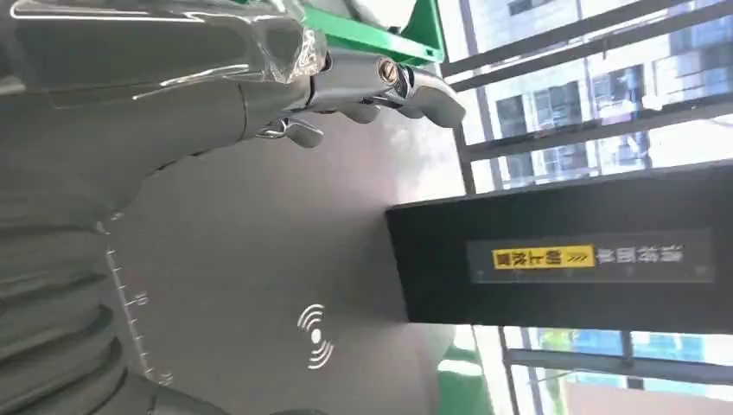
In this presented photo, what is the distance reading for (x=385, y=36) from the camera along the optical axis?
1.169 feet

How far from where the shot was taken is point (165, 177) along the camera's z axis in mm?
224
